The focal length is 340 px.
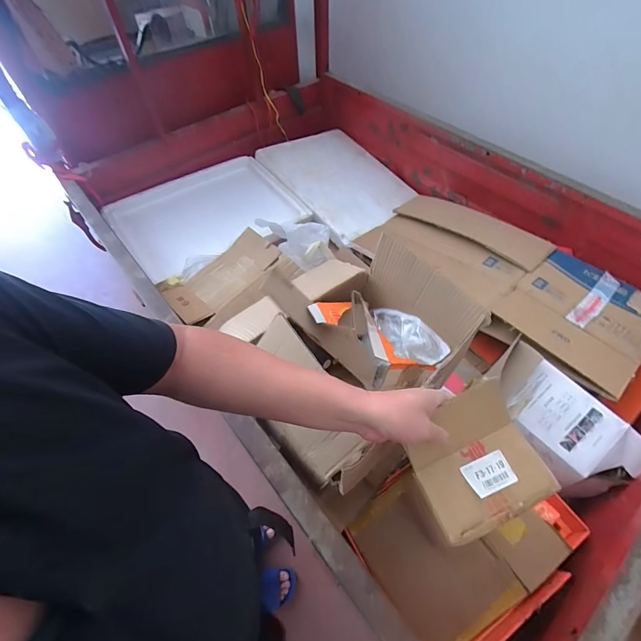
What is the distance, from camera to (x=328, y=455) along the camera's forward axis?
0.530 metres

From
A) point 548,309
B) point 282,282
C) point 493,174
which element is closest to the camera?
point 282,282

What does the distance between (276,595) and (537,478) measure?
44.11 inches

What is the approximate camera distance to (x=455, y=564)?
0.623 metres

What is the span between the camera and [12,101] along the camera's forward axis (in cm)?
86.0

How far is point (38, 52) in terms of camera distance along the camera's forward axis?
86.1cm

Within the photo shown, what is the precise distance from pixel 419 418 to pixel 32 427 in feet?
1.105

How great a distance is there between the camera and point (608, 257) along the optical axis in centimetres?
101.1

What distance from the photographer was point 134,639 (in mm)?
211

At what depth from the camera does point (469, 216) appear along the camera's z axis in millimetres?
1097

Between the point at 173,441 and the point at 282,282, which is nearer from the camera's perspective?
the point at 173,441

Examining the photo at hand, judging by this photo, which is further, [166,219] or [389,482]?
[166,219]

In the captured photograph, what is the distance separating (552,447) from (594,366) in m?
0.226

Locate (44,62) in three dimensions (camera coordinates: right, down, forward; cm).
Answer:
(-71.0, -66.4, 88.6)

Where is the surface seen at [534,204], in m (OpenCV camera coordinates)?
(0.671, -0.362, 1.079)

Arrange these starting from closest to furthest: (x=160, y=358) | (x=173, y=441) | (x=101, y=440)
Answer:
1. (x=101, y=440)
2. (x=173, y=441)
3. (x=160, y=358)

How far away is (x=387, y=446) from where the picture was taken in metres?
0.550

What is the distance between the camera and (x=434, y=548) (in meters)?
0.643

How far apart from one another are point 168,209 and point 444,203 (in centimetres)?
98.6

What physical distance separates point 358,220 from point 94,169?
893 millimetres

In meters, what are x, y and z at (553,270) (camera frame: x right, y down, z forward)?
(0.647, -0.138, 0.954)

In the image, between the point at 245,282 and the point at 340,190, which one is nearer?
the point at 245,282

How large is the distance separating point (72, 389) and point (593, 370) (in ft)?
3.079
